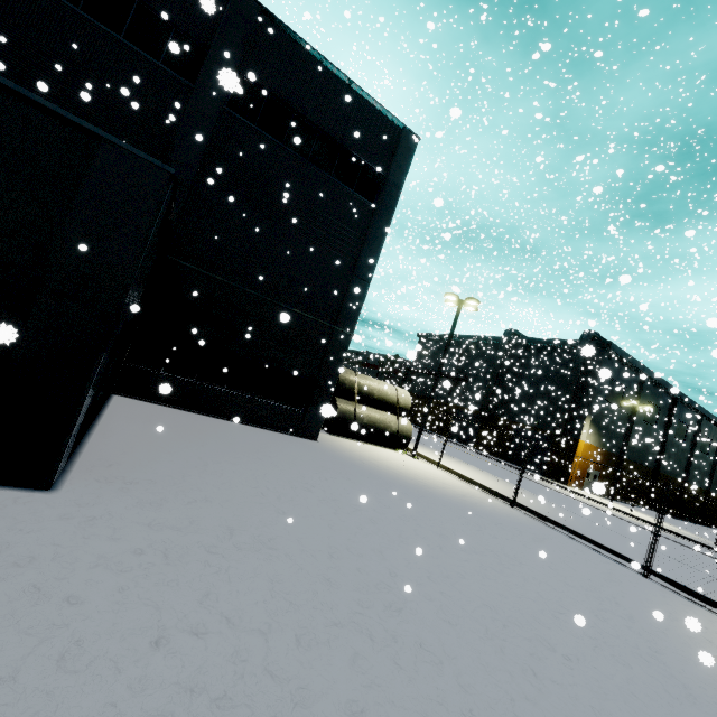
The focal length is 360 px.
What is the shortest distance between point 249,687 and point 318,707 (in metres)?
0.64

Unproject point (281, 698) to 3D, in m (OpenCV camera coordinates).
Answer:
(-0.67, 2.98, 3.14)

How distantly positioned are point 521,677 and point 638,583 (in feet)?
29.8

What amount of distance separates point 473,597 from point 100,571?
5637 mm

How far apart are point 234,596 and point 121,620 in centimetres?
120

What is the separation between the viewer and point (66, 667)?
9.20ft

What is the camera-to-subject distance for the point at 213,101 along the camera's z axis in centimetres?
1280

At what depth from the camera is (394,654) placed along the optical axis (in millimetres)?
4164

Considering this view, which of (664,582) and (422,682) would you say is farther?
(664,582)

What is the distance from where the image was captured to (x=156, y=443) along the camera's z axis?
8.70 metres

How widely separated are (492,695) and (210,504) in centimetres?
493

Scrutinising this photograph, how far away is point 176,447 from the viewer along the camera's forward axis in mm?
8867

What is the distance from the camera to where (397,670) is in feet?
12.9

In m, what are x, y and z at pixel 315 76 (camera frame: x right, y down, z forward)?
(-1.77, -11.56, 14.70)

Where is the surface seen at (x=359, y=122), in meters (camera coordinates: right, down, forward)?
(0.02, -10.41, 15.83)

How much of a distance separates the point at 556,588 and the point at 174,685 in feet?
26.6

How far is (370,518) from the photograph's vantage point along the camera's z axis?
8.47 meters

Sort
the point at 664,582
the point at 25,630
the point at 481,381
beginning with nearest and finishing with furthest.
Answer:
1. the point at 25,630
2. the point at 664,582
3. the point at 481,381

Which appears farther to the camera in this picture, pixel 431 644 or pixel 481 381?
pixel 481 381

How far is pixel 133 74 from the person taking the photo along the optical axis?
11789 mm

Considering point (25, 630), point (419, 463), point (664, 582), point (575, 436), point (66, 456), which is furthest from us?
point (575, 436)

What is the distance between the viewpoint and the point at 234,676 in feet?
10.5

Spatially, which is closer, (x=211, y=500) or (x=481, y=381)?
(x=211, y=500)
